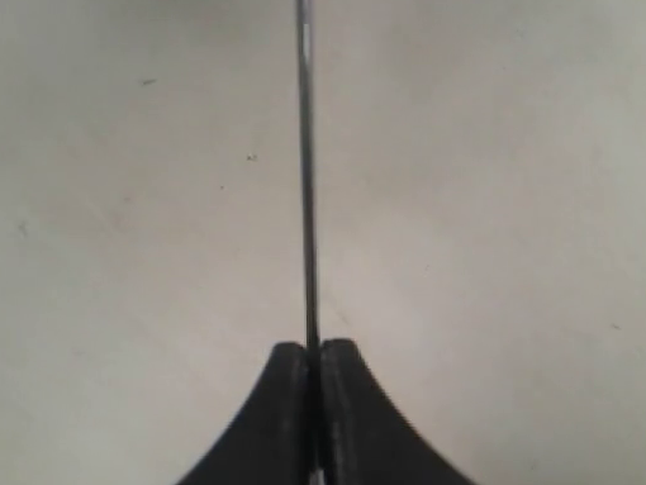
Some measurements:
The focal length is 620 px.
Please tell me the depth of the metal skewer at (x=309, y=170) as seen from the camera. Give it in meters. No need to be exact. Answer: ~0.20m
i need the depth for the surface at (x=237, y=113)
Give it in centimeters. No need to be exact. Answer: ~20cm
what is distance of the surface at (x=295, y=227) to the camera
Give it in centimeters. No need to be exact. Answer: ~21cm
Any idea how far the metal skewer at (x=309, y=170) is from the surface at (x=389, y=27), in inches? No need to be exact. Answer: ~2in
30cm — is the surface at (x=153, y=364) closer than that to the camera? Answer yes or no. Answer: yes
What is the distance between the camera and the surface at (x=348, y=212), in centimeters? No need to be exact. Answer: ~21cm
